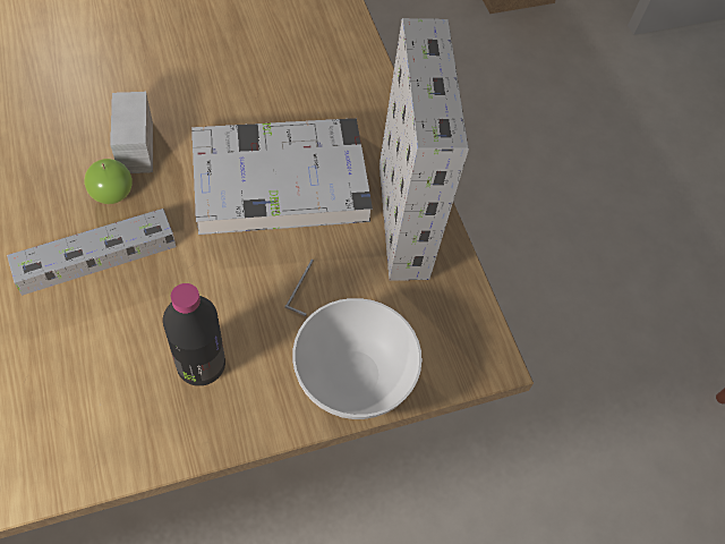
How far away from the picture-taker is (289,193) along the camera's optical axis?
3.671ft

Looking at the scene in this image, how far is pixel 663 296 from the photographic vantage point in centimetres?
202.4

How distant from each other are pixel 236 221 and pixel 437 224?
289 mm

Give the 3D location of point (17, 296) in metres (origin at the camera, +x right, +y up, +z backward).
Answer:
(-0.448, -0.032, -1.043)

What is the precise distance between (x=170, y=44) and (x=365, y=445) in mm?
942

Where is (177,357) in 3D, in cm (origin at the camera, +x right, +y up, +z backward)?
(-21.7, -10.0, -94.1)

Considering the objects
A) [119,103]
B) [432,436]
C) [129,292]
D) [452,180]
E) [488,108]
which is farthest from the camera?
[488,108]

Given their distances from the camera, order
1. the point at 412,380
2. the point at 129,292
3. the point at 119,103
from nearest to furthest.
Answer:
the point at 412,380, the point at 129,292, the point at 119,103

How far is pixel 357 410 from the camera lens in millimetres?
984

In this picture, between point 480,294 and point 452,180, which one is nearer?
point 452,180

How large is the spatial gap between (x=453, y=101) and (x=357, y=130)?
31.3 centimetres

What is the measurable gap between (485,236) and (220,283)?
1.13m

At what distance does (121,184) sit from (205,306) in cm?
29.7

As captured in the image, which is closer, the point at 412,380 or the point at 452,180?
the point at 452,180

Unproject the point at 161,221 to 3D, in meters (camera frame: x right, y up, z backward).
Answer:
(-0.270, 0.068, -1.077)

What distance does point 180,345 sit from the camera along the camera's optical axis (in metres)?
0.90

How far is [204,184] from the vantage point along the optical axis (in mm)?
1115

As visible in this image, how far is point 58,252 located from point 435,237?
488mm

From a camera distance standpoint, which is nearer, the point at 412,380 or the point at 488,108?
the point at 412,380

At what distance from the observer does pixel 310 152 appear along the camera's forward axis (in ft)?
3.80

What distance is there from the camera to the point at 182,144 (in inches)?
46.80

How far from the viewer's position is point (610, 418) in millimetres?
1845

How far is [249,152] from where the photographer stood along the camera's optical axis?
3.771 feet
